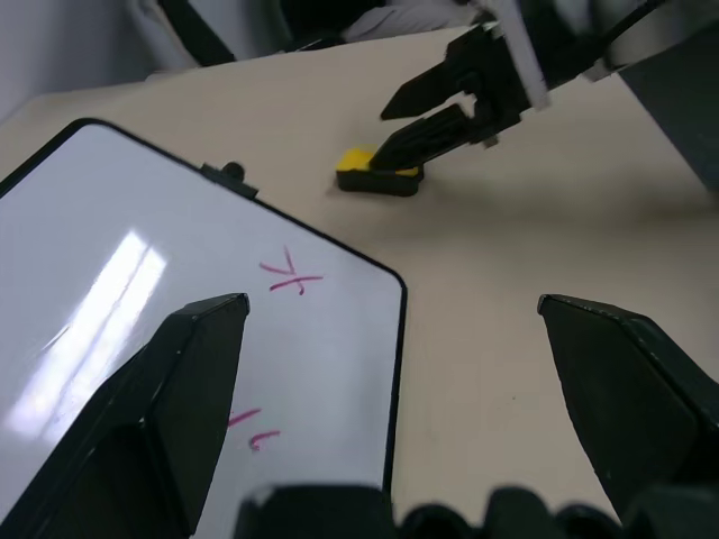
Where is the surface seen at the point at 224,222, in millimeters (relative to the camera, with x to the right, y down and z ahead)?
(-70, -25, 229)

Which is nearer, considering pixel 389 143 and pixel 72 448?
pixel 72 448

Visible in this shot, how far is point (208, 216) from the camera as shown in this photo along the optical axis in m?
0.226

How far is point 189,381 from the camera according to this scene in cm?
7.0

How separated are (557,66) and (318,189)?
197mm

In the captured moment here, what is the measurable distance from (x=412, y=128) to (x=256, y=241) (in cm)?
13.5

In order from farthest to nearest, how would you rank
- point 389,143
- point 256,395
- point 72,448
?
point 389,143 → point 256,395 → point 72,448

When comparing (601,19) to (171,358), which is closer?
(171,358)

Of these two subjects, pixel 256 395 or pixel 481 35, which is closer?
pixel 256 395

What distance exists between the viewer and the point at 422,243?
0.311 metres

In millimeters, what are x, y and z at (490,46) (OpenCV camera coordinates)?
(74, -127, 247)

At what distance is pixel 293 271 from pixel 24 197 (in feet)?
0.397

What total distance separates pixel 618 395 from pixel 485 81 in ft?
0.747

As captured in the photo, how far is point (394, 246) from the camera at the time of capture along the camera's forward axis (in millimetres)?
312

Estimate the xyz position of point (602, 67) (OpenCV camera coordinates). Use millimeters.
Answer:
(136, -115, 246)

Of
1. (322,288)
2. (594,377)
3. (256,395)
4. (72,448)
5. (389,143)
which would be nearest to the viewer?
(72,448)

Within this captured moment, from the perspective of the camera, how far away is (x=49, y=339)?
15.6 cm

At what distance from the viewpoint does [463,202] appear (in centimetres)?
33.3

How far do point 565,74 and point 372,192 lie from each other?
0.158 meters

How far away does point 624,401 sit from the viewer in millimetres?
73

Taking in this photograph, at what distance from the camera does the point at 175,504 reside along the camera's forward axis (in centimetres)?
6.6

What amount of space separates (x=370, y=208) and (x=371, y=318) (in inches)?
4.66

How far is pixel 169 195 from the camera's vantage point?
0.218m
